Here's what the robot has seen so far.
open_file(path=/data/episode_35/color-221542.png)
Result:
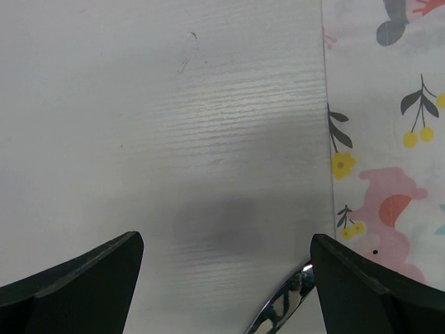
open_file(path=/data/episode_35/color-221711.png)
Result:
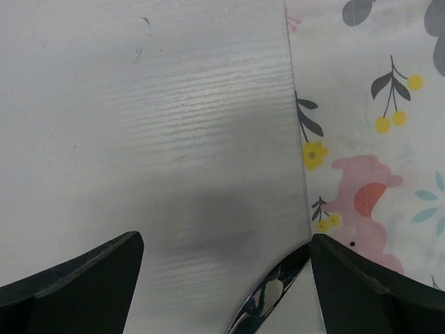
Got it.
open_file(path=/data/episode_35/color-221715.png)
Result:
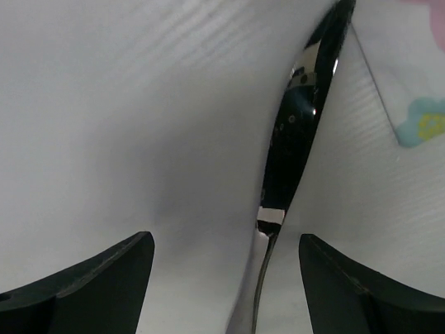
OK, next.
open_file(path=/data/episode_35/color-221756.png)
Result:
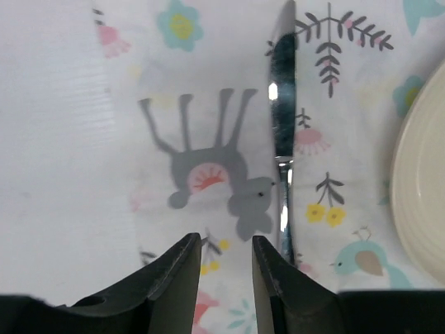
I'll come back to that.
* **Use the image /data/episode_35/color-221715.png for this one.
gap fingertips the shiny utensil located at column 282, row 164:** 4.5 cm
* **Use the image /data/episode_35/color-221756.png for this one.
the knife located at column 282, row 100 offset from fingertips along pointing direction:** 9.2 cm
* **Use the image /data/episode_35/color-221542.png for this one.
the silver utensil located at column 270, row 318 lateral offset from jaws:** right: 2.6 cm
